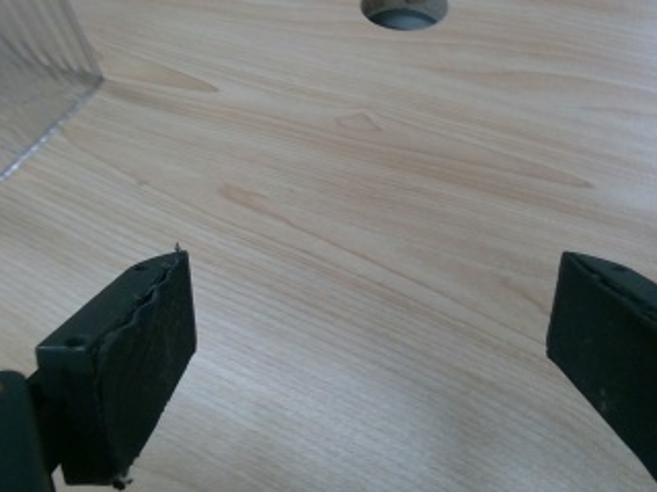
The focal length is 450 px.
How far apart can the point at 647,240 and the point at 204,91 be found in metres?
0.206

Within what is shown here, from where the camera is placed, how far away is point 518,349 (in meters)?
0.148

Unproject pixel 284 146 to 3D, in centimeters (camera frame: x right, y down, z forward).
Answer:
(-2.0, -4.5, 20.0)

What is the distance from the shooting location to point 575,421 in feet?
0.446

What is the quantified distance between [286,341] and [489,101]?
14.8 centimetres

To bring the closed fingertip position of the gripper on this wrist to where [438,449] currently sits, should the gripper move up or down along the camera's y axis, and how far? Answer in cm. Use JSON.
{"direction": "down", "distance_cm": 5.5}

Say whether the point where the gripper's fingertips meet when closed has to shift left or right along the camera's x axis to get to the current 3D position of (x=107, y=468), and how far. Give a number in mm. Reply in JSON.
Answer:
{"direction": "left", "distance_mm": 43}

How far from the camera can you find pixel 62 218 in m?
0.184

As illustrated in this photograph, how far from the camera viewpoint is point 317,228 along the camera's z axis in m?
0.176

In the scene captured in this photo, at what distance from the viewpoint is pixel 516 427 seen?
0.445ft

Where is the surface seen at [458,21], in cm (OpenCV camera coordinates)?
(7.2, -12.5, 24.5)

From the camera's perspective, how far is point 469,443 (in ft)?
0.439

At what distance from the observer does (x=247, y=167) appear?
0.195 m

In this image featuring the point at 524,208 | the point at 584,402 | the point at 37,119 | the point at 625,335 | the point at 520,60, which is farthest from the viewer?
the point at 520,60

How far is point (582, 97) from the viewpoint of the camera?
0.210 meters

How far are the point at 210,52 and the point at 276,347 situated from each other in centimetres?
16.9

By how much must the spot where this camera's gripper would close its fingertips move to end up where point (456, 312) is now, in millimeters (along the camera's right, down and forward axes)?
(35, 17, 43)

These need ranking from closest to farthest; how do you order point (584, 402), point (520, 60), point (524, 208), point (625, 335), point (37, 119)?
point (625, 335), point (584, 402), point (524, 208), point (37, 119), point (520, 60)

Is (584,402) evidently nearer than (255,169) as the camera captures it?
Yes

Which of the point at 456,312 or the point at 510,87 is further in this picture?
the point at 510,87

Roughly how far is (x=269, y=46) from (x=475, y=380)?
195 mm

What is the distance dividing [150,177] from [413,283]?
0.120m

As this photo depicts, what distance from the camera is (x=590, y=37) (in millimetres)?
234

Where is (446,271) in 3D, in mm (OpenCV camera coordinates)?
(44, 9, 165)

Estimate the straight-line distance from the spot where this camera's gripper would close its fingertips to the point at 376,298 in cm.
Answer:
5.0

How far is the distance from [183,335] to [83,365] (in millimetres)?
32

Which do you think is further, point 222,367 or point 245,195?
point 245,195
